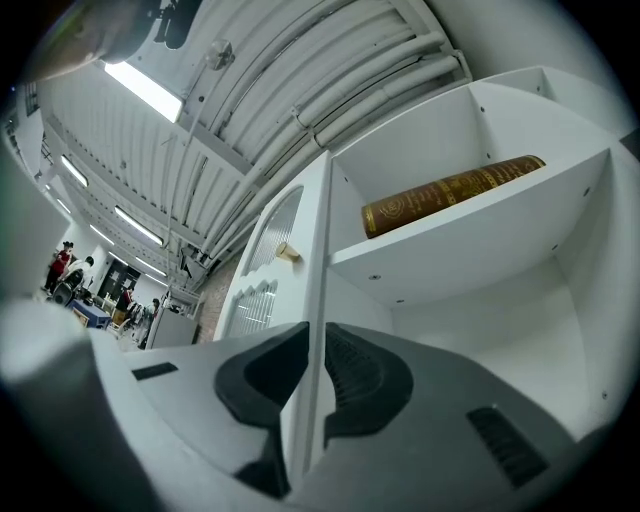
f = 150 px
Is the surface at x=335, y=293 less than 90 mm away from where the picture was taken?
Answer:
no
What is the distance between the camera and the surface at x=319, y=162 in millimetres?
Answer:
319 mm
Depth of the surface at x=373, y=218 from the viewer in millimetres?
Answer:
142 mm
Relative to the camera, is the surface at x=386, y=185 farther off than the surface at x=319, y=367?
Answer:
yes
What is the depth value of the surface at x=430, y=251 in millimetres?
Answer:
129 mm
